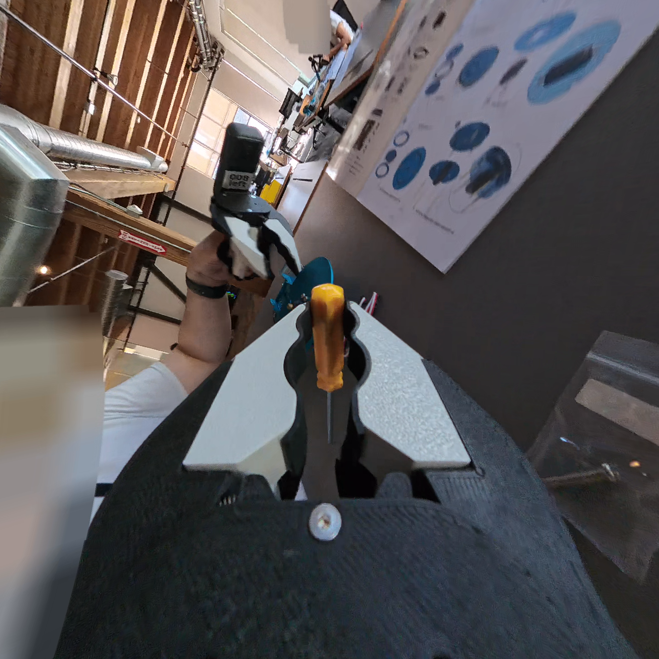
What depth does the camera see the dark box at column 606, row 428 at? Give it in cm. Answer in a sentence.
Seen from the camera, the dark box at column 606, row 428 lies at a depth of 9 cm.
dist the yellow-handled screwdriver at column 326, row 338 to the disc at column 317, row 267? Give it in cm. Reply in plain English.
Straight-line distance, the yellow-handled screwdriver at column 326, row 338 to the disc at column 317, row 267: 17 cm.
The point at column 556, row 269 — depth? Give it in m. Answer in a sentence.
In this image, the depth of the point at column 556, row 269 is roughly 0.12 m.
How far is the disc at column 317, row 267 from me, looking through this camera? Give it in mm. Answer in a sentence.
From the lens, the disc at column 317, row 267 is about 287 mm away.
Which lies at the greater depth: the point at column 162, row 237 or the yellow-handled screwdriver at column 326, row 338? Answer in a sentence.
Of the point at column 162, row 237 and the yellow-handled screwdriver at column 326, row 338, the more remote from the camera is the point at column 162, row 237.
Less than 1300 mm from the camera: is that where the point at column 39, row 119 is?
no
